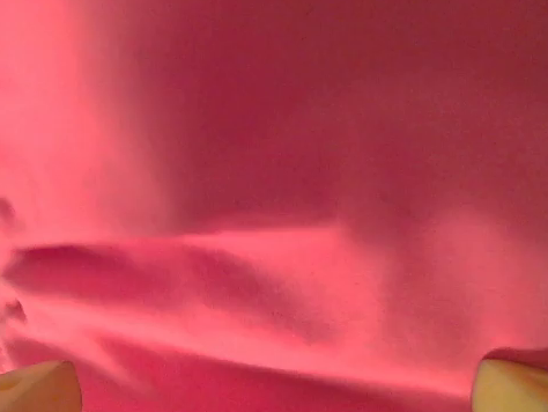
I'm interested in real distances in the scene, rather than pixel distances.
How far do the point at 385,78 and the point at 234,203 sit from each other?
0.150 ft

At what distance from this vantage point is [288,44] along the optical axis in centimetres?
8.9

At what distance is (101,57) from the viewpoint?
0.366ft

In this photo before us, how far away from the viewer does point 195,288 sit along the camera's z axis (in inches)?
4.88

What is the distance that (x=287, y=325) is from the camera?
111 mm

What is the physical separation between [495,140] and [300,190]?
0.129 ft

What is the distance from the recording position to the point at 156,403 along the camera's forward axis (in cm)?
14.5

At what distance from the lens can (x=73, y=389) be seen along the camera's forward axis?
91 mm

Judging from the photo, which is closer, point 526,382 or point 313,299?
point 526,382

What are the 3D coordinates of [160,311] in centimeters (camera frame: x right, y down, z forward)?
(-3.3, 3.0, 13.0)

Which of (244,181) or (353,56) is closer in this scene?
(353,56)

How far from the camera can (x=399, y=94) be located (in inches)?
3.25

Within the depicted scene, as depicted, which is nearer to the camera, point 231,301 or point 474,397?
point 474,397

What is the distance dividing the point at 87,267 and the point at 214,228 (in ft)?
0.193

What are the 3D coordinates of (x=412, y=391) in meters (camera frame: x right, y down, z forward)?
(0.032, 0.043, 0.104)

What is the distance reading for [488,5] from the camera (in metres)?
0.070

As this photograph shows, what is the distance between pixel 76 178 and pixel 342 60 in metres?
0.092
